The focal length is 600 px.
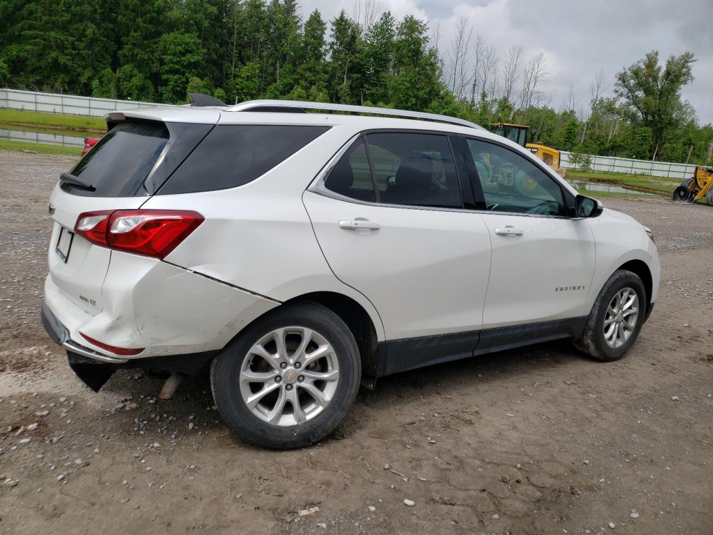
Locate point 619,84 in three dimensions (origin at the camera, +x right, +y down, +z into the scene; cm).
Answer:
(2820, -1959, 6431)

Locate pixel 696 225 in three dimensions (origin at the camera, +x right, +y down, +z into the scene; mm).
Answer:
(9474, -1156, 16688)

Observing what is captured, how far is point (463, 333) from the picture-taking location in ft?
13.0

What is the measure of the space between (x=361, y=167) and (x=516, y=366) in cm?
235

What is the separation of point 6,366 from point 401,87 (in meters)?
47.2

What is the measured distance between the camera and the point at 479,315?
400cm

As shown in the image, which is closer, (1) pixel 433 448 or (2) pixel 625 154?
(1) pixel 433 448

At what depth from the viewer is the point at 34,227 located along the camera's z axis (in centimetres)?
866

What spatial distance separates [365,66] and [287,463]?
71.9m

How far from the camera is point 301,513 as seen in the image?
2.79 meters

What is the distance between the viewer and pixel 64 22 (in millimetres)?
74500

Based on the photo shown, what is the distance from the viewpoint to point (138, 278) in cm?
280

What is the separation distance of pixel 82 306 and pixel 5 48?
8173cm

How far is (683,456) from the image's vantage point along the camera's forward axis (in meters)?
3.59

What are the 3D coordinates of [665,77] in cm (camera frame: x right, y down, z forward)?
(3128, -1926, 6066)

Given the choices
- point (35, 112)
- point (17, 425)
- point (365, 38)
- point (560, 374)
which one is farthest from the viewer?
point (365, 38)

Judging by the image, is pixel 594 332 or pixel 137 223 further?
pixel 594 332

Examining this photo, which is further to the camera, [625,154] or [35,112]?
[625,154]

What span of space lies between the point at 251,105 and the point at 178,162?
66 centimetres

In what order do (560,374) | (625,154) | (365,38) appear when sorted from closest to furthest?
(560,374), (625,154), (365,38)

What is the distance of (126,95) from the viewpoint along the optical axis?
7094cm

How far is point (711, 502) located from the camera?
3123 mm

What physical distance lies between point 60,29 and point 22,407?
85489 millimetres
